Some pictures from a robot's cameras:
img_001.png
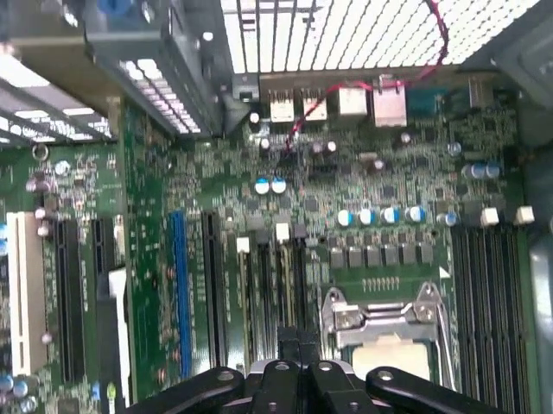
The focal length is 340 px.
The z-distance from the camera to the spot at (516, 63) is 0.15 m.
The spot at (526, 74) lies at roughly 0.15 m from the camera.
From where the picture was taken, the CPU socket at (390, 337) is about 0.19 m away.
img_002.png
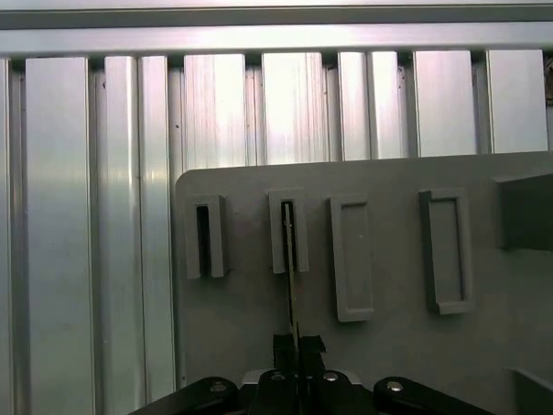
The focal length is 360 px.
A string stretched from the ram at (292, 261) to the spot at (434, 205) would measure 0.07 m.
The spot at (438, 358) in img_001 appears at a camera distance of 0.19 m.
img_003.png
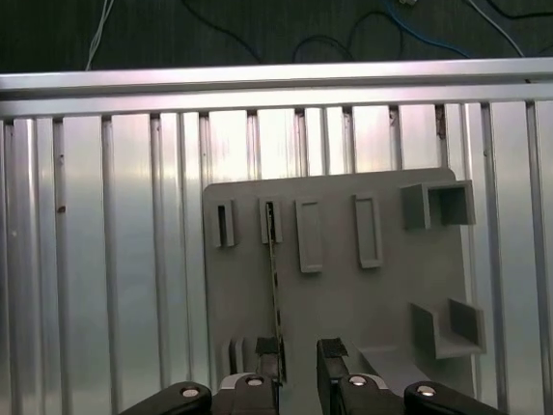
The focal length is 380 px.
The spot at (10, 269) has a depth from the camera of 0.31 m.
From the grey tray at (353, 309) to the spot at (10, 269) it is 0.28 m.
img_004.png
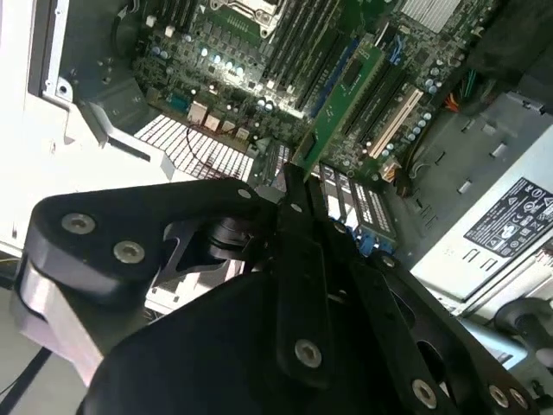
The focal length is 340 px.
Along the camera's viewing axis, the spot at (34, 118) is 0.26 m out.
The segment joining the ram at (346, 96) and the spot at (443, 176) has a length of 0.20 m.
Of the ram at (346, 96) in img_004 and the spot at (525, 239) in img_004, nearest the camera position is the ram at (346, 96) in img_004.
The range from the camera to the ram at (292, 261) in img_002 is 0.16 m.
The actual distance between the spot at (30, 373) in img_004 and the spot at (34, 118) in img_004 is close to 1.42 m.
